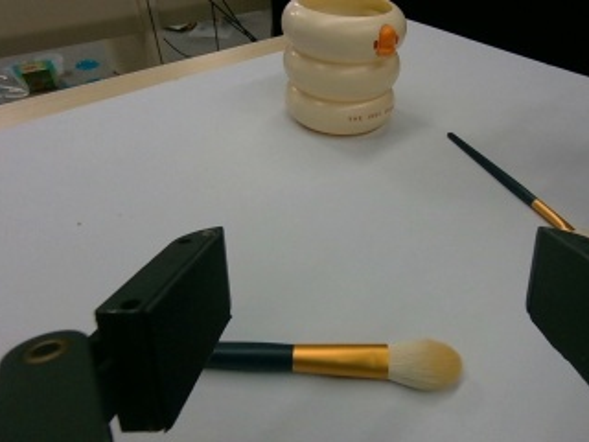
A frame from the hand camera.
For the cream ribbed holder and the makeup brush at 420,363, whose distance to the camera is larger?
I think the cream ribbed holder.

Find the distance between the makeup brush at 420,363 and the cream ribbed holder at 343,34.
About 236 millimetres, straight-line.

the gold ferrule at 343,360 how wide
About 14 millimetres.

